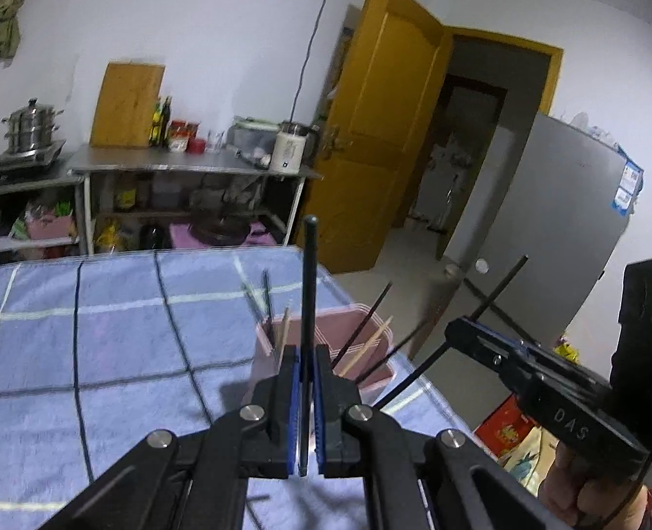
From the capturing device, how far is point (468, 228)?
286.1 centimetres

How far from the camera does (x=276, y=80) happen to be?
1.48 meters

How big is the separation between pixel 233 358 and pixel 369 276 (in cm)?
194.0

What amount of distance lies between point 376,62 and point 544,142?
0.98 m

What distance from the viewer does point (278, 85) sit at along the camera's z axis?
4.918 feet

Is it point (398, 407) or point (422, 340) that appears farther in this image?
point (422, 340)

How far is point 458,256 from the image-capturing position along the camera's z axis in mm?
2986

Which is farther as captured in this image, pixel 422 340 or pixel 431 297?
pixel 431 297

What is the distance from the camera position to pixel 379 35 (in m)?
1.25

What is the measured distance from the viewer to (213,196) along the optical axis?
151.9cm

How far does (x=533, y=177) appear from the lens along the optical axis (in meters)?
0.90

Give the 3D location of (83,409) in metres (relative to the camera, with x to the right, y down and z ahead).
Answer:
(-0.288, 0.172, 0.239)

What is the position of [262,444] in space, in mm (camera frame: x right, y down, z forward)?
(-16, 47, 67)

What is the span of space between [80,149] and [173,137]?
0.48 m

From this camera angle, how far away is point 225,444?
0.203ft

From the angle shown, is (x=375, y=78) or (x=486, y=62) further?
(x=486, y=62)

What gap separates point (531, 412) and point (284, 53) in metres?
1.85

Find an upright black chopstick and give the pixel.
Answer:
(309, 302)
